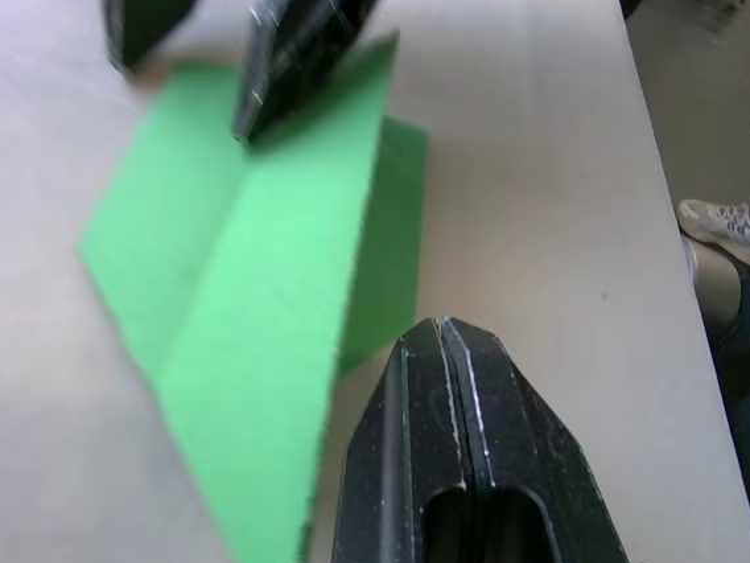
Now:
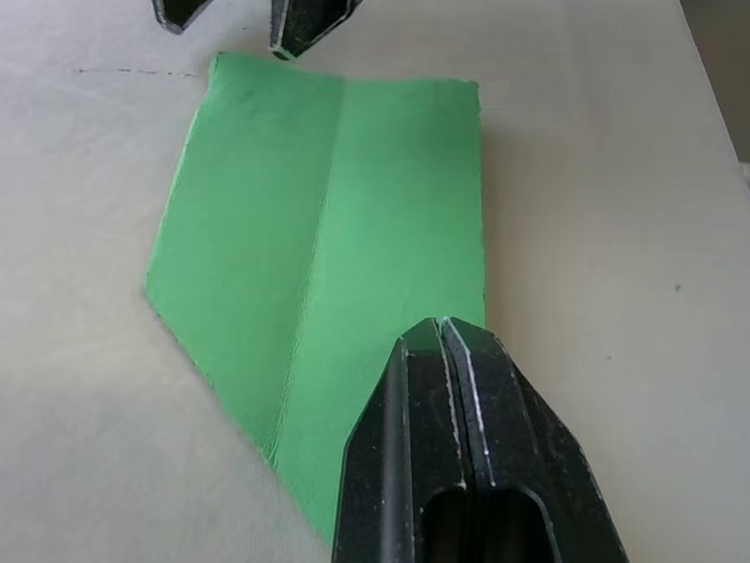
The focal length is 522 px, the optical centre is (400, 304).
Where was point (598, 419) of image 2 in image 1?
hidden
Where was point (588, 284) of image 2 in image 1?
[523, 286]
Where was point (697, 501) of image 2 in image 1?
[599, 477]
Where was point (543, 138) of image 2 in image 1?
[497, 155]
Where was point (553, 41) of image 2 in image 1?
[516, 71]
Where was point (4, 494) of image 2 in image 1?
out of view
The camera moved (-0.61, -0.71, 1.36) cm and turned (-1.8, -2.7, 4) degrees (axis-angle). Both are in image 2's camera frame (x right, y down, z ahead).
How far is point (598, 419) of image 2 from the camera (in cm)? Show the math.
In image 1: hidden, so can't triangulate
Estimated depth ≈ 10.7 cm
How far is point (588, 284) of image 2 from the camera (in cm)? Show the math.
In image 1: (523, 286)
Lens distortion: small
With the camera's turn undone = (523, 286) rotated by (1.8, 2.7, -4) degrees = (547, 260)
Disparity in x = 547 − 588 = -41 px
Pixels from centre = 547 − 400 = 147 px
Depth = (focal length × move right − pixels from centre × move ahead) ÷ disparity = (522 × (-0.61) − 147 × 1.36) ÷ (-41) = (-318.42 − 199.92) ÷ (-41) = -518.34 ÷ (-41) = 12.6 cm
